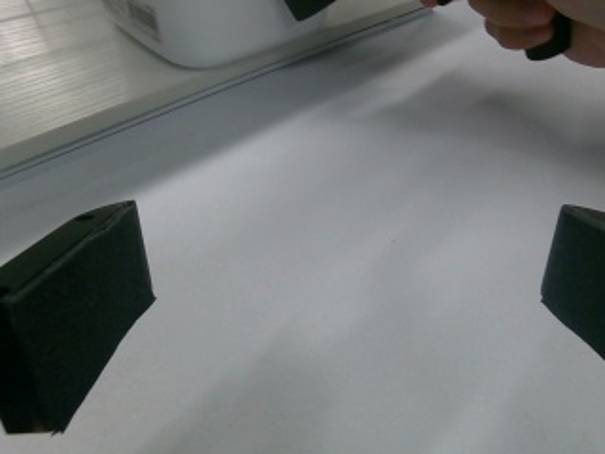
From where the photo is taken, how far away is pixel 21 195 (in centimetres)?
18.2

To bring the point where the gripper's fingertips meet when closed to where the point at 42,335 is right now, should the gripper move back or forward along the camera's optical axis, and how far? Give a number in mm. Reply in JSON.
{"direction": "back", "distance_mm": 52}

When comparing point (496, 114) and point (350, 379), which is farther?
point (496, 114)

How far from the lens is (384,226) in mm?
183

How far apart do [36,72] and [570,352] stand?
28.0 cm

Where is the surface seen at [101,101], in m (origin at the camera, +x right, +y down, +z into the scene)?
(-0.099, -0.062, 0.205)

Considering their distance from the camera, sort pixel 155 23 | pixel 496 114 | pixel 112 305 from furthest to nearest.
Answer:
pixel 496 114, pixel 155 23, pixel 112 305

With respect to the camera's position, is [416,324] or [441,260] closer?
[416,324]

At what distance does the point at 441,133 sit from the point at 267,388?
0.569 ft

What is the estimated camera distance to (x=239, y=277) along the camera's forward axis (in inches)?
6.35

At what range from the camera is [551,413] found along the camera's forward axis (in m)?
0.132

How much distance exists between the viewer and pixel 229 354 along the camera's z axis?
5.52 inches

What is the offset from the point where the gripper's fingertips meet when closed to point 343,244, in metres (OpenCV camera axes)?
(0.003, 0.006, 0.064)

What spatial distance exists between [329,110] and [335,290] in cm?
12.4

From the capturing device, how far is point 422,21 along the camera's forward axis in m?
0.334

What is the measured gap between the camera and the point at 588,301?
78mm

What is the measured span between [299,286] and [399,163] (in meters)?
0.094

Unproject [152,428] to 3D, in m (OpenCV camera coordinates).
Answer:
(-0.045, 0.060, 0.124)

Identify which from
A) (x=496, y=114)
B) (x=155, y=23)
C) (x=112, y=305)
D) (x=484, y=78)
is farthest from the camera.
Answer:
(x=484, y=78)

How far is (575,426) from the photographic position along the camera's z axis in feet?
0.426

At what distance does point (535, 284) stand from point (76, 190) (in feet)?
0.668

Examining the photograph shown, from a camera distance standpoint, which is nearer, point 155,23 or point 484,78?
point 155,23

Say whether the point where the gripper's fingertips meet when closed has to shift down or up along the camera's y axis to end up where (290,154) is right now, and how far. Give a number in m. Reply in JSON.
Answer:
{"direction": "up", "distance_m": 0.040}

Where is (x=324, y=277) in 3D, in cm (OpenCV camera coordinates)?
(0.9, 2.0, 16.3)

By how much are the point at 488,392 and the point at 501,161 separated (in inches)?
5.27

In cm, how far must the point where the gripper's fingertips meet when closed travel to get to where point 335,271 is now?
5.7

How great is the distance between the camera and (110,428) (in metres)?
0.123
